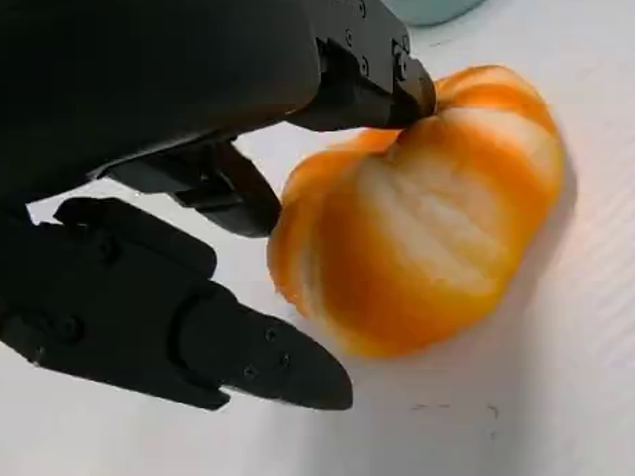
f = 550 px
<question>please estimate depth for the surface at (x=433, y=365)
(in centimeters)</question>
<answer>~17.3 cm</answer>
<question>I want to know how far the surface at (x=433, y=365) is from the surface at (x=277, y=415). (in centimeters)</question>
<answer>~6.2 cm</answer>
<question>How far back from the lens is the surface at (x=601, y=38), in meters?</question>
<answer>~0.206 m</answer>
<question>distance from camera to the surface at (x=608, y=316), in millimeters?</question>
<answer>~149 mm</answer>
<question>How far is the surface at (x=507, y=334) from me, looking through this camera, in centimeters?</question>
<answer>~16.4 cm</answer>
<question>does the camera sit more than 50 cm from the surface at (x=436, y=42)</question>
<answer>no</answer>
